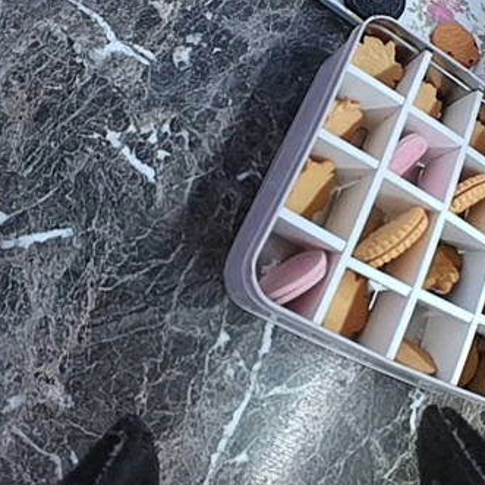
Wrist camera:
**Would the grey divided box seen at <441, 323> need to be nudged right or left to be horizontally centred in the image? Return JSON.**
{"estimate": "left"}

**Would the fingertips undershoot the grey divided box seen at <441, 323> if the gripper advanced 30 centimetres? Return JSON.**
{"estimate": false}

